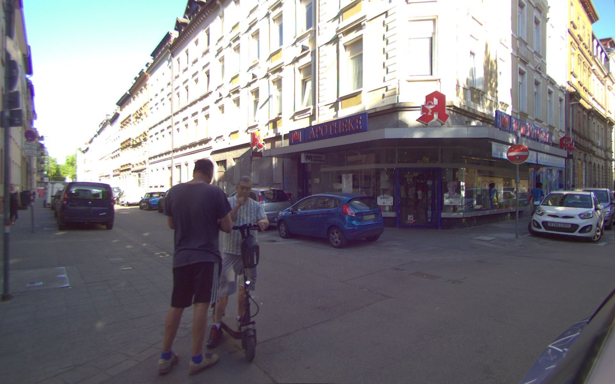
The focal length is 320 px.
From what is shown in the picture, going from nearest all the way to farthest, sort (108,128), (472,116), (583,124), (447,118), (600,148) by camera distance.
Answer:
(447,118)
(472,116)
(583,124)
(600,148)
(108,128)

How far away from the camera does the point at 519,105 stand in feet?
51.8

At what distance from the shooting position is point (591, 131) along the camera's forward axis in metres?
26.8

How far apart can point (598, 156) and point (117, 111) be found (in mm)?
64608

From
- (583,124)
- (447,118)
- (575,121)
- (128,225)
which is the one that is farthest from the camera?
(583,124)

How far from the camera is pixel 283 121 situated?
16.8 m

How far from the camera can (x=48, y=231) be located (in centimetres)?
1122

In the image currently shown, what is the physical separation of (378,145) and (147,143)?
117ft

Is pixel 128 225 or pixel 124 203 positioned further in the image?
pixel 124 203

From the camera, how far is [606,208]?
410 inches

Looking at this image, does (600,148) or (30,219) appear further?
(600,148)

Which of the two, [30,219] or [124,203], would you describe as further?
[124,203]

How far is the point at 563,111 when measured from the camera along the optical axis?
71.1 ft

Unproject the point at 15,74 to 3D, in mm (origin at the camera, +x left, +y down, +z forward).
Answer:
(3980, -1515, 4396)

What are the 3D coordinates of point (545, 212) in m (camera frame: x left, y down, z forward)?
(-7.70, 0.73, 10.10)

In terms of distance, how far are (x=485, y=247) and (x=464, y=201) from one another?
4.69 metres

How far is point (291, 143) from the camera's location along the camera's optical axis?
13.9 m

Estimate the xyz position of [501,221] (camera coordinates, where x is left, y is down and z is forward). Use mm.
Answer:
(-8551, 1380, 13719)

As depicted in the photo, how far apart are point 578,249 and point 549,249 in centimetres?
73

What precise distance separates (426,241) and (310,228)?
11.1 ft

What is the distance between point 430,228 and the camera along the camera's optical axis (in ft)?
37.9

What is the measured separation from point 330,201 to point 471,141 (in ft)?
18.7

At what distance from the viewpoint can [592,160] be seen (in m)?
26.8
